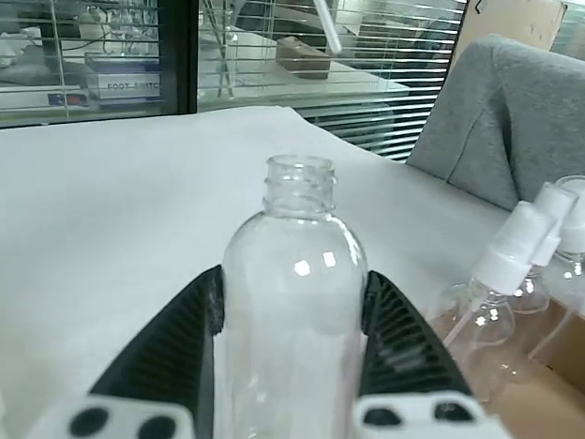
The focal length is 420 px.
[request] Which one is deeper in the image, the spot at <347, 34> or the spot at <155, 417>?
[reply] spot at <347, 34>
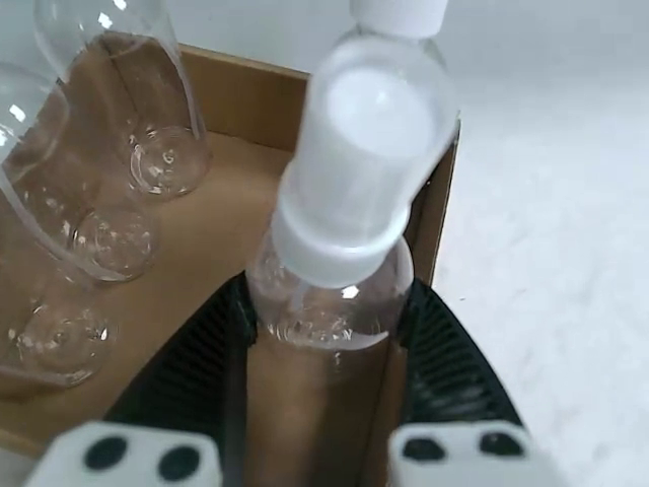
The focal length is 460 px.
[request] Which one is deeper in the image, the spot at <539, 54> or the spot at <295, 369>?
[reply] spot at <539, 54>
